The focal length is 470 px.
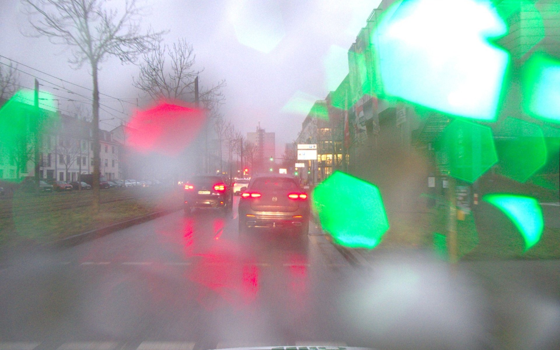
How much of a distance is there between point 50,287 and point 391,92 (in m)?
46.9

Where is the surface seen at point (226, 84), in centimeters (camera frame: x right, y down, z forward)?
(-362, -522, 2948)

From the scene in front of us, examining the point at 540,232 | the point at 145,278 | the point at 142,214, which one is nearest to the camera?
the point at 145,278

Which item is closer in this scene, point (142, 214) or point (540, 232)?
point (540, 232)

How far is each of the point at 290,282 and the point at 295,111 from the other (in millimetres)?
38603

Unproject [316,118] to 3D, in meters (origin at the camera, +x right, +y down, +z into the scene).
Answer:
(3.26, -5.35, 48.91)

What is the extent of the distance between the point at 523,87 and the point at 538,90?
1.08 meters

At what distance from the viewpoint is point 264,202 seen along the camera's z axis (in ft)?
37.7

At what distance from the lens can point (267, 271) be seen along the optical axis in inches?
446

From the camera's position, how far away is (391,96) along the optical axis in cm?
5004

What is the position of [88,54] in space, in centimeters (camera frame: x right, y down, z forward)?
(-656, -373, 1575)

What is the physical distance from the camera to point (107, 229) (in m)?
12.7

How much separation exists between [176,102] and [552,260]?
950 inches

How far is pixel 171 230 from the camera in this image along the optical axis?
43.8ft

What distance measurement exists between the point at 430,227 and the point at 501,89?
1168 inches

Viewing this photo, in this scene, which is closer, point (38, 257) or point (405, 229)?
point (38, 257)

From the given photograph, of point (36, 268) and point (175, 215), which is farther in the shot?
point (175, 215)

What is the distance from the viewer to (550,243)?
9.64 metres

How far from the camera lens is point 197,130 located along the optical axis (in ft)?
114

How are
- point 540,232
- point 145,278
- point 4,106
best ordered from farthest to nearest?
point 4,106 → point 540,232 → point 145,278

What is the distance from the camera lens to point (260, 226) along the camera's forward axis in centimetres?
1144

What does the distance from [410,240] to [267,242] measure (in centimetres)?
336

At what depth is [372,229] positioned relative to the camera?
1322 cm
